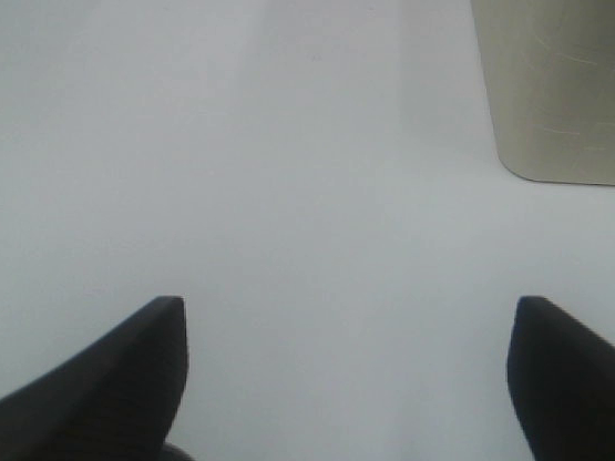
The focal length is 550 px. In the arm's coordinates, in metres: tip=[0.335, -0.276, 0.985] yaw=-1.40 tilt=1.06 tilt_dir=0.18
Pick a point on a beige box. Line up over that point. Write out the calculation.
Beige box: at (593, 80)
Going straight down, the gripper lands: below the picture
Gap right in the picture ≈ 0.169 m
Gap up in the picture ≈ 0.246 m
Picture right, in the arm's axes = (cos(yaw), sin(yaw)) = (cos(-1.40), sin(-1.40)) = (0.170, -0.985)
Picture up, in the arm's axes = (-sin(yaw), cos(yaw)) = (0.985, 0.170)
Move = gap right · picture right + gap up · picture up = 0.169 · (0.170, -0.985) + 0.246 · (0.985, 0.170) = (0.271, -0.125) m
Target = tip + move = (0.335, -0.276) + (0.271, -0.125) = (0.606, -0.401) m
Distance to move = √(0.271² + (-0.125)²) = 0.298 m
Lined up before the move (within 0.02 m)? 0.298 ≥ 0.02, so no
